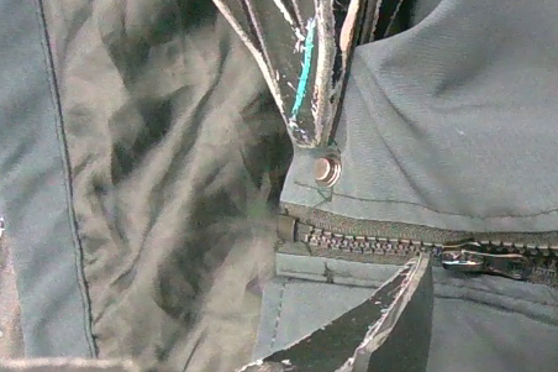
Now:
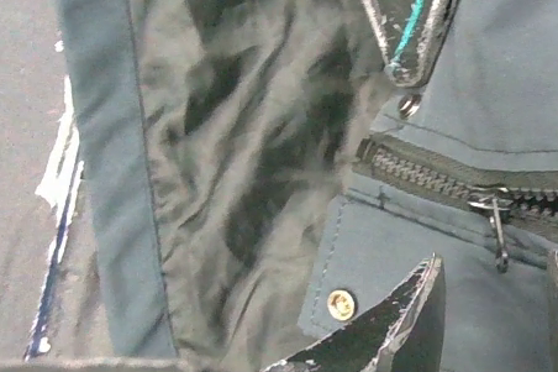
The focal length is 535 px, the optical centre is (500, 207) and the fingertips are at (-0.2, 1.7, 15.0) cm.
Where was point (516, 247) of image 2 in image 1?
[492, 294]
